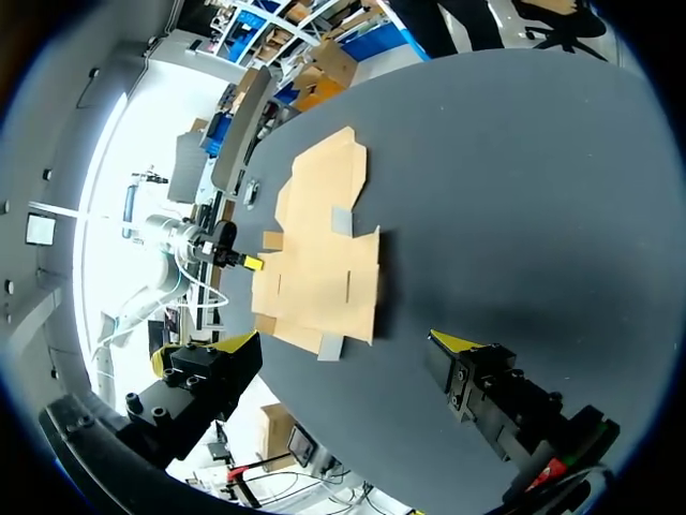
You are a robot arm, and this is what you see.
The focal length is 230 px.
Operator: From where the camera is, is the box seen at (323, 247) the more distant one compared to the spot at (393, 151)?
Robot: Yes.
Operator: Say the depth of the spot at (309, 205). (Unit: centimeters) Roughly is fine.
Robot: 41 cm.
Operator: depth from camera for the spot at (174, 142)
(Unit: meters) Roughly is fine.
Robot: 2.26 m.
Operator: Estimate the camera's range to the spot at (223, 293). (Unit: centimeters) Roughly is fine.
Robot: 74 cm.
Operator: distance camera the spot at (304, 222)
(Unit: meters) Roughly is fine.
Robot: 0.41 m.
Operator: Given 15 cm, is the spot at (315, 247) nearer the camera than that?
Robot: No.
